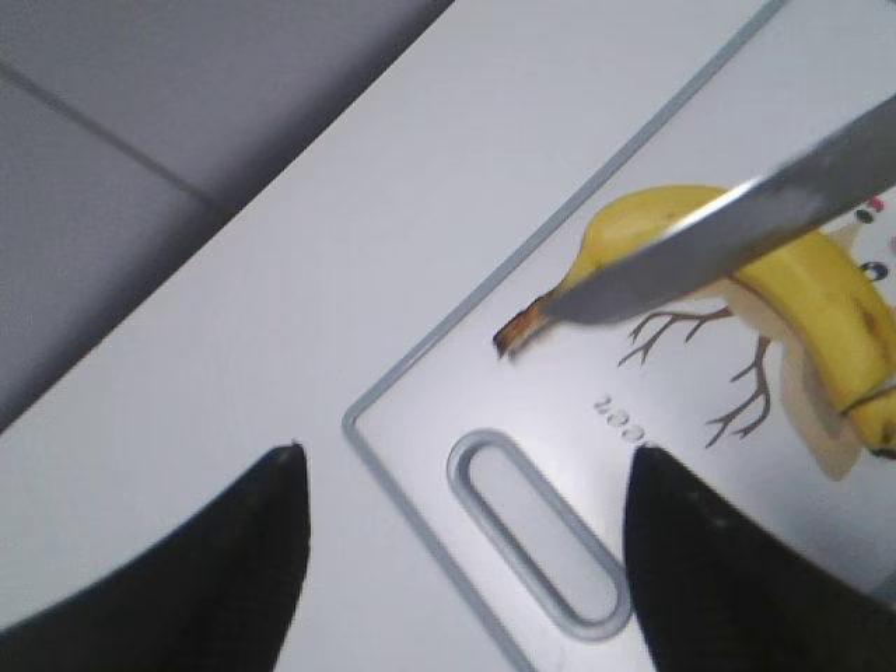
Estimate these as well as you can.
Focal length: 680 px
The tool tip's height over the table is 22 centimeters.
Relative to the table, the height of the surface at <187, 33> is 9 centimeters.
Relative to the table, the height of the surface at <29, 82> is 14 centimeters.
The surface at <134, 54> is 11 centimeters above the table.
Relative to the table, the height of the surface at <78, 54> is 13 centimeters.
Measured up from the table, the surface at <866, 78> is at 0 centimeters.
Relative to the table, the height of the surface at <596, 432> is 0 centimeters.
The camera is 34 centimeters above the table.
